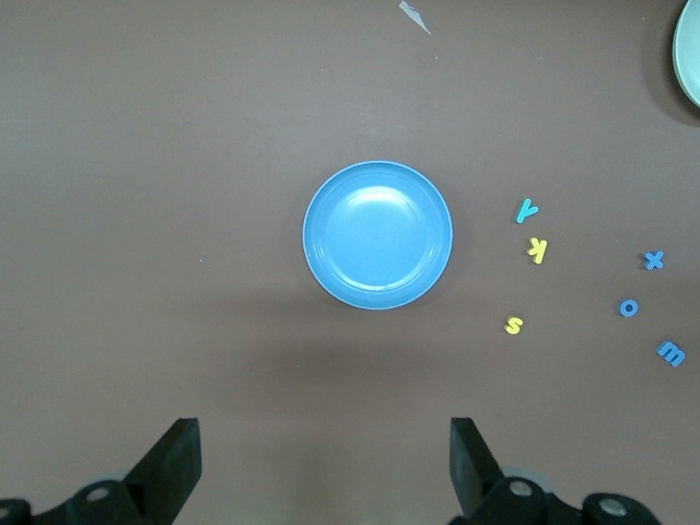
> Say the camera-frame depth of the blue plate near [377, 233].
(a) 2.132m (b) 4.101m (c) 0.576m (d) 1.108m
c
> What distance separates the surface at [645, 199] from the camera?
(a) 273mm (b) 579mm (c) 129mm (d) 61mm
b
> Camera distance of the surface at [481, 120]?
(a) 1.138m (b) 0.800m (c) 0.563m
c
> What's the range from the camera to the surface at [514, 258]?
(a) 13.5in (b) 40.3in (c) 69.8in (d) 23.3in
d
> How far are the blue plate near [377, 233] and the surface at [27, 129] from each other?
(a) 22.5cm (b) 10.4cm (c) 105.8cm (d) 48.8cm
d
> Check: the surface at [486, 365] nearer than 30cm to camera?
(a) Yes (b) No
b
